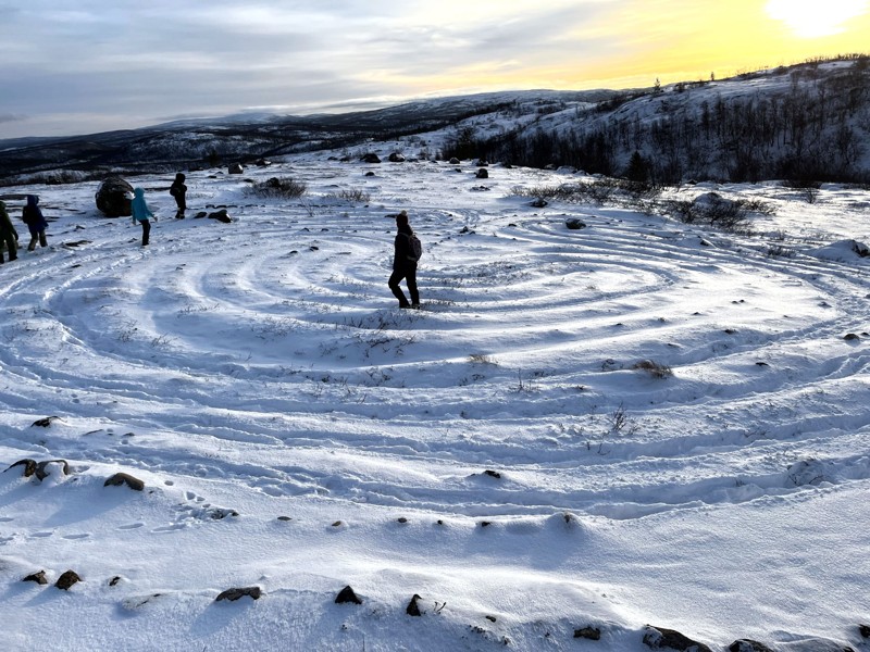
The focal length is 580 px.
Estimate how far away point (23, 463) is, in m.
5.43
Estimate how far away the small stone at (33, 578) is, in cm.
401.2
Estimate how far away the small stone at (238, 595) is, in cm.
384.8
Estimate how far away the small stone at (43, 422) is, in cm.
643.0
